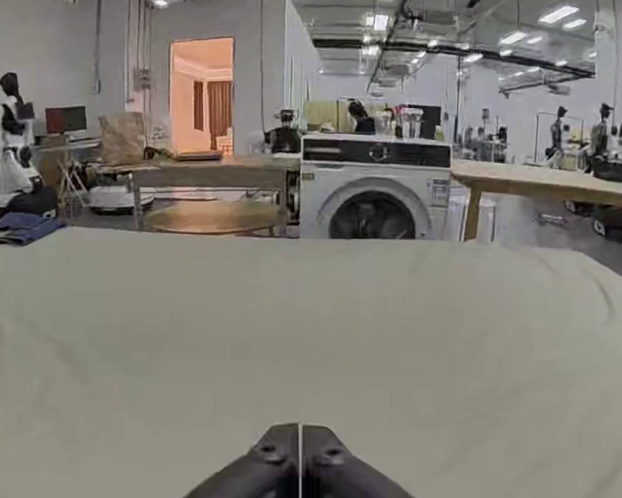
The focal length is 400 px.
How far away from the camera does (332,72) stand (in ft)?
25.277

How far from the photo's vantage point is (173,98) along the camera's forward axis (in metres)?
6.433

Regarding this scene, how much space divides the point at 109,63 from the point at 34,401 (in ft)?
21.260

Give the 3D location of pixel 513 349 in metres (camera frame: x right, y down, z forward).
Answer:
(0.319, 0.157, 0.568)

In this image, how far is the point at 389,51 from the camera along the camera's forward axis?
7.378 m

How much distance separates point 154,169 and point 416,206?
113.6cm

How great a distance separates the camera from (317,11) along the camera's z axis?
7.662 m

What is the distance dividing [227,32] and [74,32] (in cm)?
247.4

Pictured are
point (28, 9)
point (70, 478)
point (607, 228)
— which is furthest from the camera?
point (28, 9)

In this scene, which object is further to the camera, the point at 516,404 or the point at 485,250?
the point at 485,250

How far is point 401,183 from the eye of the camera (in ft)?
4.894

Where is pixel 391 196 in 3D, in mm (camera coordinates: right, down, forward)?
(311, -204, 1520)

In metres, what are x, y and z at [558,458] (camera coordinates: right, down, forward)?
(0.271, 0.226, 0.345)

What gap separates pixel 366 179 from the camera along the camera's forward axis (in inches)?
58.90

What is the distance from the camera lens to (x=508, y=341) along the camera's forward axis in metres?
0.593

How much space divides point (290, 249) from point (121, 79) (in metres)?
5.896

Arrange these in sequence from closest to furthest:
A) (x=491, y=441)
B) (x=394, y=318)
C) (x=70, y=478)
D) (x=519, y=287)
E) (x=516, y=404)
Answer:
(x=70, y=478) → (x=491, y=441) → (x=516, y=404) → (x=394, y=318) → (x=519, y=287)

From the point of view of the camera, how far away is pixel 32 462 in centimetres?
30.7

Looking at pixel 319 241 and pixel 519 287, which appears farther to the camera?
pixel 319 241

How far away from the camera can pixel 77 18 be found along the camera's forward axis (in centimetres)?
489.7

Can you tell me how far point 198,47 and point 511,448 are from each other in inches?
291.75

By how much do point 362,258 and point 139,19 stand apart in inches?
256.35

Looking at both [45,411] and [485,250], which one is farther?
[485,250]
